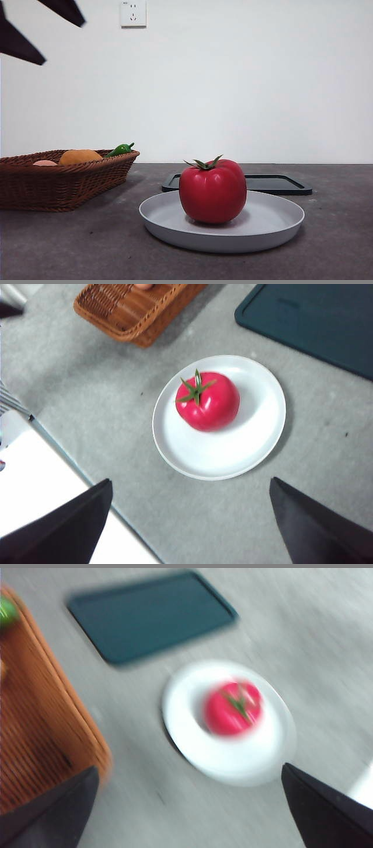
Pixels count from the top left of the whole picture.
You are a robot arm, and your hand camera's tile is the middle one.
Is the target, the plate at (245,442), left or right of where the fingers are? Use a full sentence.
Aligning the TCP with the plate at (245,442) requires a shift to the right.
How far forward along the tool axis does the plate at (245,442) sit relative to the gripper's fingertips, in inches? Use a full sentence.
In the pointing direction, the distance still to close between the jaws and the plate at (245,442) is 8.2 in.
